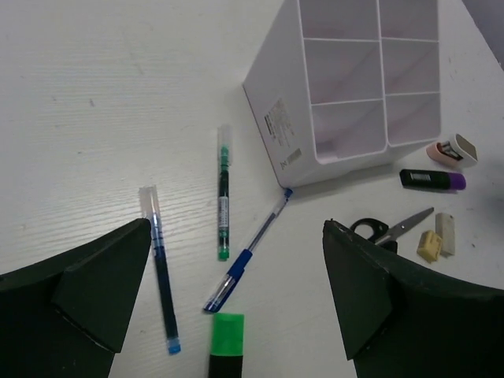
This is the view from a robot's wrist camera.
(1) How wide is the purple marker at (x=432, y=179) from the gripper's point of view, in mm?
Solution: 27mm
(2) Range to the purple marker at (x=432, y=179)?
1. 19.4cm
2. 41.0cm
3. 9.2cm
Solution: 2. 41.0cm
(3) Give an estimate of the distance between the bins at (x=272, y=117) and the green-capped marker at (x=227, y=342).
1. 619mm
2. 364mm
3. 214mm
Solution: 3. 214mm
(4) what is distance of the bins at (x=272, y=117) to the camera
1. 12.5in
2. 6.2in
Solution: 1. 12.5in
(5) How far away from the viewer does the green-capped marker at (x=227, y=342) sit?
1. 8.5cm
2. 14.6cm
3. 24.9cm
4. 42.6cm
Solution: 3. 24.9cm
